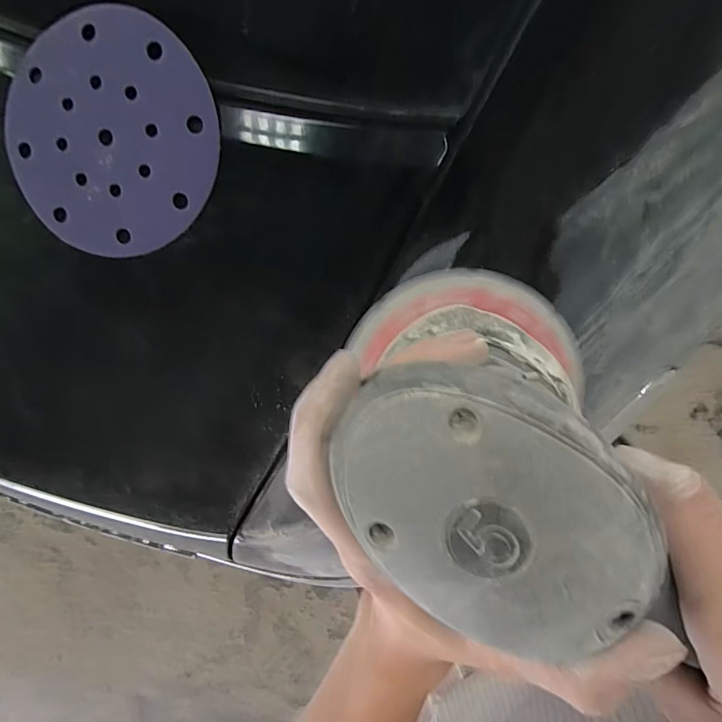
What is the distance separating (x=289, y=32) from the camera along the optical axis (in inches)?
10.45

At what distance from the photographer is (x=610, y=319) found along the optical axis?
28.7 centimetres

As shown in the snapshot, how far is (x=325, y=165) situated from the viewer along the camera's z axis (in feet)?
0.908

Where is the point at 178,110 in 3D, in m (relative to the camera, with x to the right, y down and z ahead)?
(-0.113, -0.157, 0.286)

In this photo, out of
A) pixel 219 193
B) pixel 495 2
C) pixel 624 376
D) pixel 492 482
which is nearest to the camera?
pixel 492 482

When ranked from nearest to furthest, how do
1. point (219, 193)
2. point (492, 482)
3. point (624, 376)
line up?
point (492, 482) → point (219, 193) → point (624, 376)

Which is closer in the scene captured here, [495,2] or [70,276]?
[495,2]

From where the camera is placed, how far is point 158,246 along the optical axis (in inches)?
12.04

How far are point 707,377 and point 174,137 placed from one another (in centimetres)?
139.8

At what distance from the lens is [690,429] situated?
1207mm

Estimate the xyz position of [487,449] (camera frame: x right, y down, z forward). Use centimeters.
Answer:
(3.2, 2.2, 11.4)

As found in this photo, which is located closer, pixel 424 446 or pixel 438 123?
pixel 424 446

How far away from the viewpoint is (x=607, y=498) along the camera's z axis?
11.3cm

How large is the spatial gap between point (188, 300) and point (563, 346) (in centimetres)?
23.9

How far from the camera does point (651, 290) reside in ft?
0.947

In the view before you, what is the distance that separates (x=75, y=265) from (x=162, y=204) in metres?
0.077

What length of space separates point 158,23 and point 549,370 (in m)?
0.303

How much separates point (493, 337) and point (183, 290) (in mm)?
203

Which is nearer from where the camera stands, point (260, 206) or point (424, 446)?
point (424, 446)

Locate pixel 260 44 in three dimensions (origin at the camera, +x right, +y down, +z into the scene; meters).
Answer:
(-0.060, -0.189, 0.271)

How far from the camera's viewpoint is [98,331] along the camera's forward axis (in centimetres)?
32.4

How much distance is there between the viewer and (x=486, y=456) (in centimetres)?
11.3

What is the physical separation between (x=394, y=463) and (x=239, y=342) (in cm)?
20.1
